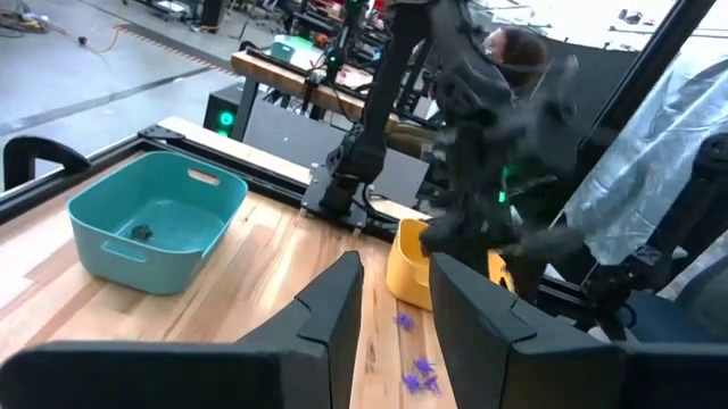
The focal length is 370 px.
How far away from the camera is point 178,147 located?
0.698 meters

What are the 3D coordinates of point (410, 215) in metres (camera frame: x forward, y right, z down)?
(0.860, 0.102, 0.018)

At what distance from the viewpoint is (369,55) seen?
2.833 m

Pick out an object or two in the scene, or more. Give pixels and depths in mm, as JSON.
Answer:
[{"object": "small dark trinket", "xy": [141, 232], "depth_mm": 474}]

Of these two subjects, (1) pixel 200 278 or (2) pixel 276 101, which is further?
(2) pixel 276 101

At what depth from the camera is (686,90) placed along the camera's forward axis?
2178mm

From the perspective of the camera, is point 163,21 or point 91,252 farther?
point 163,21

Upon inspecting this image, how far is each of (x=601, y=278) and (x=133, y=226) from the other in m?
0.876

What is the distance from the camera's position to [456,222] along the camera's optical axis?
38.1 centimetres

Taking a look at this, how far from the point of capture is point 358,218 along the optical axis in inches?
28.04

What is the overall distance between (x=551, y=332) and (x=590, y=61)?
399.9 cm

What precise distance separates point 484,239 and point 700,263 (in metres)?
2.141

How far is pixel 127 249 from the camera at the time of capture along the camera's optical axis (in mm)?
372

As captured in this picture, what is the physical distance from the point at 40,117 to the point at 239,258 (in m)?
2.500

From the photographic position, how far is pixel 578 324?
0.773m

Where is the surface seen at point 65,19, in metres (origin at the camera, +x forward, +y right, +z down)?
(3.702, -3.053, -1.905)

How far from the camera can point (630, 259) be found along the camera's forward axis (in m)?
0.734

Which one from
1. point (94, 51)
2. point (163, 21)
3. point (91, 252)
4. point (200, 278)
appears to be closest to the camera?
point (91, 252)
